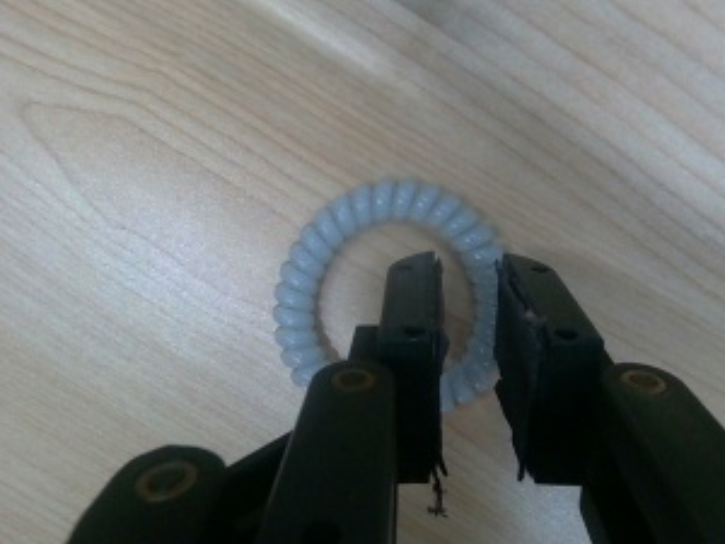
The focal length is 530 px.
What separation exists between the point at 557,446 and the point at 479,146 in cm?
6.8

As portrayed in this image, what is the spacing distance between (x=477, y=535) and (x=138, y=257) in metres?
0.103

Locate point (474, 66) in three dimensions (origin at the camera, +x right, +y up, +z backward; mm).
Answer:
(25, 46, -115)

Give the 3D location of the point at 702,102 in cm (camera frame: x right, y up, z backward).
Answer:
(7.6, 3.8, -11.0)

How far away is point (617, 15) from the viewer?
0.363ft

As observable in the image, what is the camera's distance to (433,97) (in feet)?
0.383

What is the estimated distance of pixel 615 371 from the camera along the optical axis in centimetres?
6.9

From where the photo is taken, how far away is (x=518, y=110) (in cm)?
11.5

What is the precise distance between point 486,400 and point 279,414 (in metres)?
0.049

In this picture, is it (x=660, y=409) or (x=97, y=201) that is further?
(x=97, y=201)

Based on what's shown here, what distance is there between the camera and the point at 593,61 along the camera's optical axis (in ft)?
0.367

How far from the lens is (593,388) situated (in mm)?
70

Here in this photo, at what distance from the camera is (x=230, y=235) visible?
124 mm

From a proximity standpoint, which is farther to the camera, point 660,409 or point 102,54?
point 102,54

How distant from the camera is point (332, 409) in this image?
0.065m

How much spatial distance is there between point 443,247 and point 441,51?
0.046m

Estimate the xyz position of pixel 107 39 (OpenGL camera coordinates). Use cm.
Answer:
(-5.7, 5.2, -12.4)

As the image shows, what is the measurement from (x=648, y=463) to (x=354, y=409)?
3.4 cm

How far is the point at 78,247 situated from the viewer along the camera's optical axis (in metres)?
0.128
